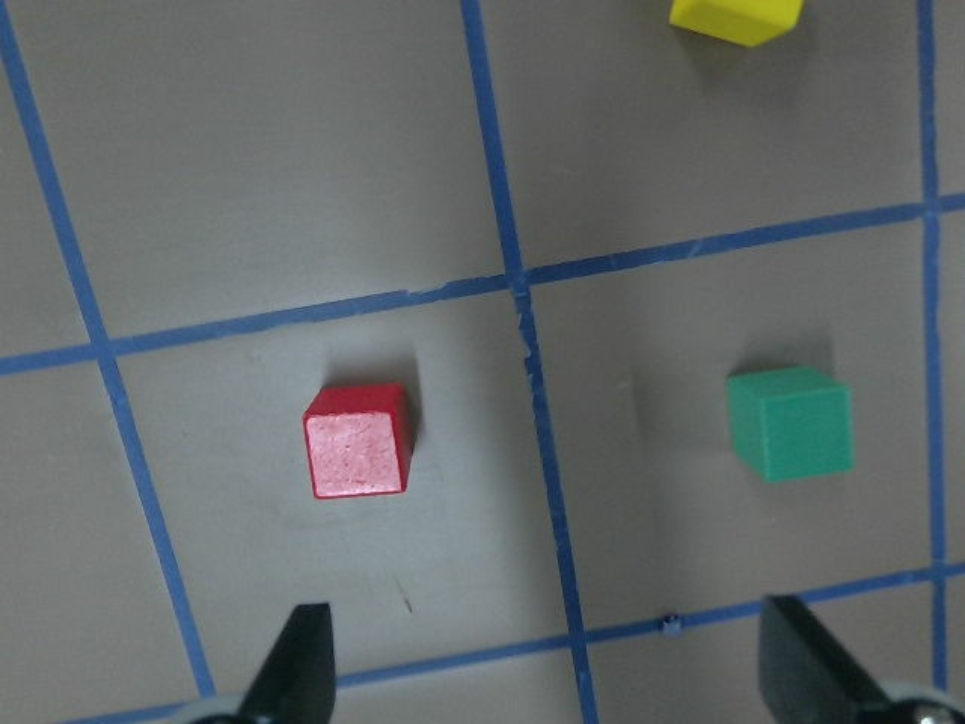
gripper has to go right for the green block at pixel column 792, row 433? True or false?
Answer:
true
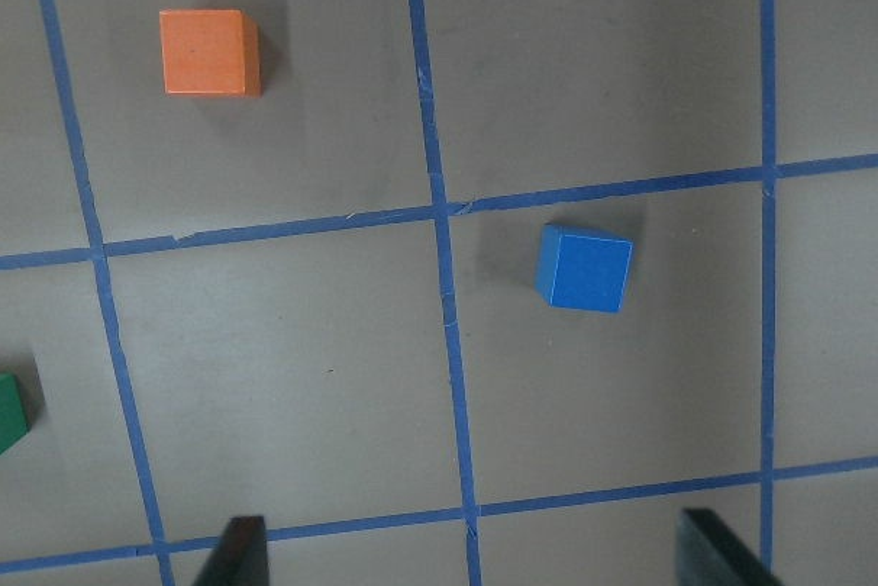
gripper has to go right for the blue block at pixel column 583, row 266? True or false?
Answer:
true
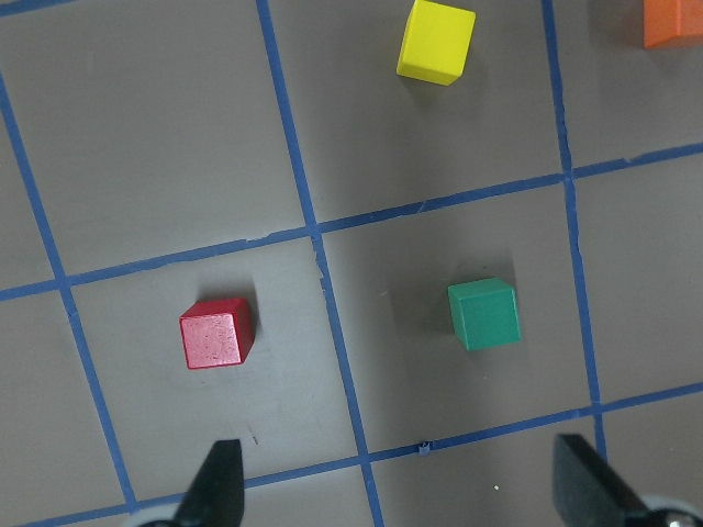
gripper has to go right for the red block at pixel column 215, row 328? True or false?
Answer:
false
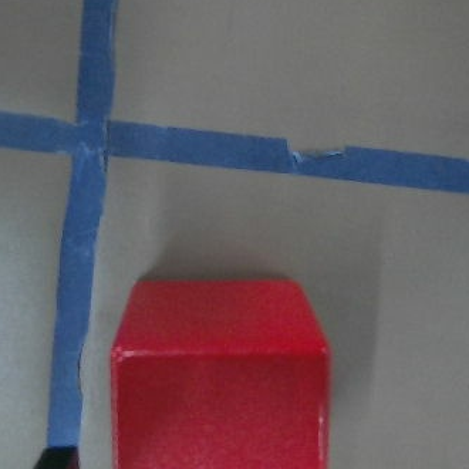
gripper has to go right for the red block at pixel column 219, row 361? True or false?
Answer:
false
